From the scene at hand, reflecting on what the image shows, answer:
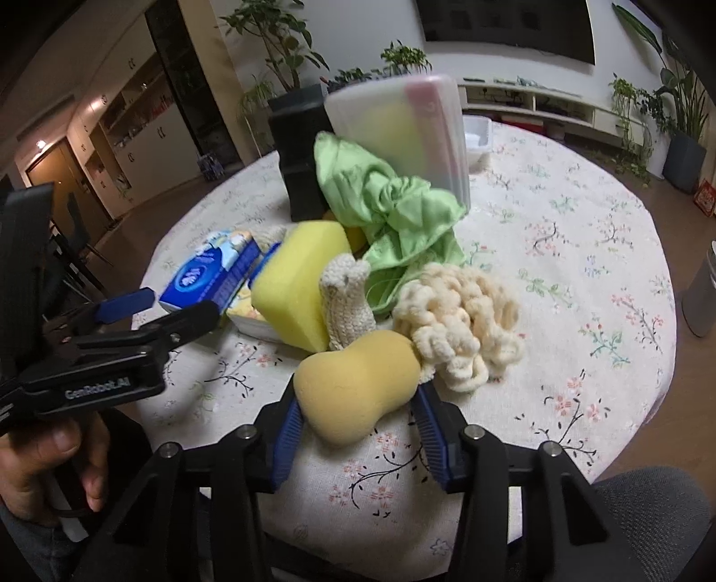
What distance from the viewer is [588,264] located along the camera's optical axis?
0.508 ft

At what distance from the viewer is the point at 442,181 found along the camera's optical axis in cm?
19.0

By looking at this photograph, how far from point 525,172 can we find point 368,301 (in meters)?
0.27

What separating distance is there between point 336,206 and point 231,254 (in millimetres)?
79

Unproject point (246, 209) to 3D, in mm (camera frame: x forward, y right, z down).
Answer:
(326, -150, -135)

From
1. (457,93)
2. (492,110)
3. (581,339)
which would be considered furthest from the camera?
(492,110)

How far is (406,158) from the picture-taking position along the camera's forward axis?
181 millimetres

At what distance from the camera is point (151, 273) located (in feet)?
0.96

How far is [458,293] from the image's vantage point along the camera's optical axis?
0.12 m

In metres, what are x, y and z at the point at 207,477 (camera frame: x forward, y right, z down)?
(0.062, -0.046, 0.050)

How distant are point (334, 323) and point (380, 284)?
3.9cm

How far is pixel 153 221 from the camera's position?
206.9 centimetres

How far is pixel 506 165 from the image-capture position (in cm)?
26.9

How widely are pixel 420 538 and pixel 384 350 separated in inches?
3.45

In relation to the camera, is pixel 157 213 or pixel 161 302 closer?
pixel 161 302

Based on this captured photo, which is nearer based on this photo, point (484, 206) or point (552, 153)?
point (484, 206)

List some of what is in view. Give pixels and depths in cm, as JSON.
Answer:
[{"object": "crumpled green cloth", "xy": [393, 215], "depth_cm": 15.6}, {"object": "cream looped scrubber", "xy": [457, 323], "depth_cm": 11.0}, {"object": "blue tissue pack", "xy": [210, 278], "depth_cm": 15.9}, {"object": "yellow block sponge", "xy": [297, 286], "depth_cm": 12.6}, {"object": "tan gourd-shaped sponge", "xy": [359, 384], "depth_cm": 10.2}, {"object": "floral tabletop", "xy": [582, 278], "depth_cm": 14.9}]

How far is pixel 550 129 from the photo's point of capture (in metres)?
1.28
